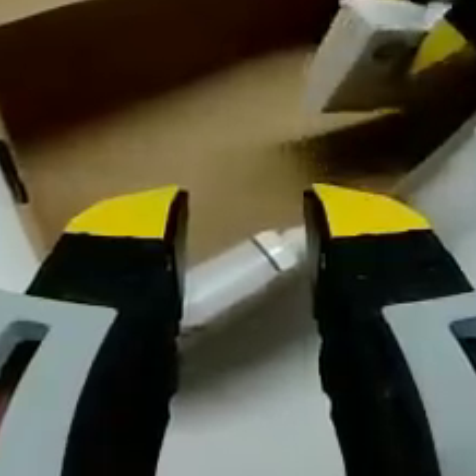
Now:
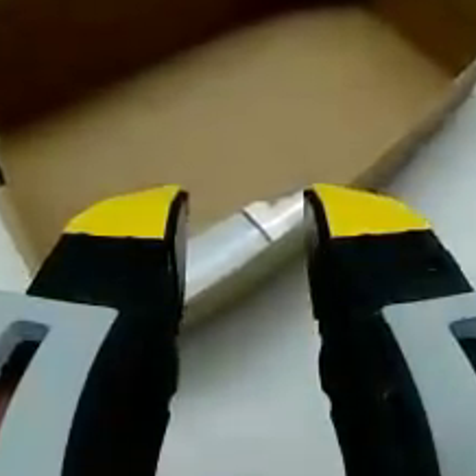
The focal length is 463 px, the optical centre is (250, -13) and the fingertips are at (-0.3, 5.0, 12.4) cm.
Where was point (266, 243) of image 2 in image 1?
[274, 271]
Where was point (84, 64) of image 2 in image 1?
[104, 85]
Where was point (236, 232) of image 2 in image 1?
[246, 258]
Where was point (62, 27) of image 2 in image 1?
[85, 48]
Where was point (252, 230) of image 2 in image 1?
[261, 257]
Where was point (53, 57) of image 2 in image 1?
[75, 77]
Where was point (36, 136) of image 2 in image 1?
[55, 152]
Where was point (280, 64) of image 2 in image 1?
[296, 96]
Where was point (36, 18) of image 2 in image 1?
[59, 35]
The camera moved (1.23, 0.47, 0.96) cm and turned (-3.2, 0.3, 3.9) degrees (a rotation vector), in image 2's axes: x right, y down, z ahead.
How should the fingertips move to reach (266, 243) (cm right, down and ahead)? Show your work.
In image 1: (274, 271)
Lens distortion: too large to triangulate
Estimated depth ≈ 17.7 cm
Right of the camera ≈ 0.7 cm
Down from the camera ≈ 11.0 cm
From the fingertips = (right, down, depth) − fingertips = (0.7, 11.0, 17.7) − (-0.3, 5.0, 12.4) = (1.0, 6.0, 5.3) cm
If I closed now, would that point be between the fingertips? no
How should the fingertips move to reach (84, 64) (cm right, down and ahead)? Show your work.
In image 1: (104, 85)
Lens distortion: too large to triangulate
Estimated depth ≈ 24.8 cm
Right of the camera ≈ -9.4 cm
Down from the camera ≈ 4.4 cm
From the fingertips = (right, down, depth) − fingertips = (-9.4, 4.4, 24.8) − (-0.3, 5.0, 12.4) = (-9.1, -0.6, 12.4) cm
If I closed now, would that point be between the fingertips? no
